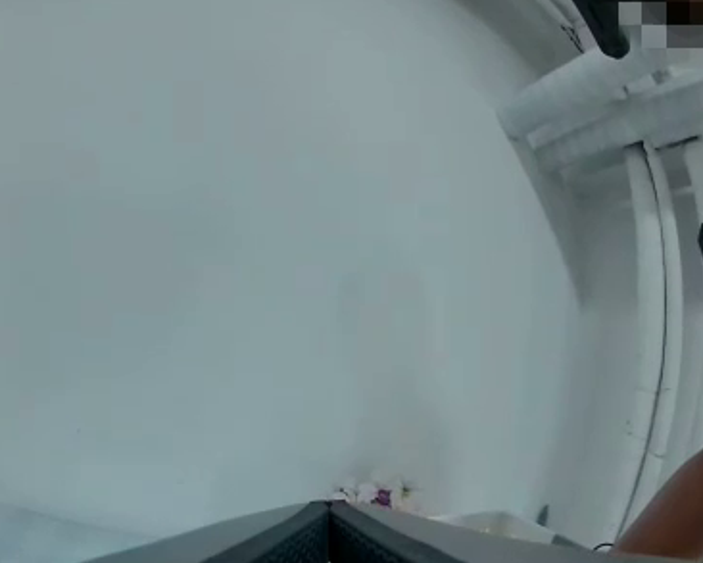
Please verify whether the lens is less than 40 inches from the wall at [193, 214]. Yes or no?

yes

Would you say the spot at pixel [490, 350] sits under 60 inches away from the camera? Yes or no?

yes

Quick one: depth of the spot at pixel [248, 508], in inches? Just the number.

15.1

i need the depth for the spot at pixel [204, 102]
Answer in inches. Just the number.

19.5

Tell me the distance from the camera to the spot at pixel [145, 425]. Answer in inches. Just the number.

13.8

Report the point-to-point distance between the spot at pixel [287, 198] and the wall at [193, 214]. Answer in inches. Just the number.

6.5

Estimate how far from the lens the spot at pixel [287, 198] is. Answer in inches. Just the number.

20.7

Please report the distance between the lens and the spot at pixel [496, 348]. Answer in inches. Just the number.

27.6

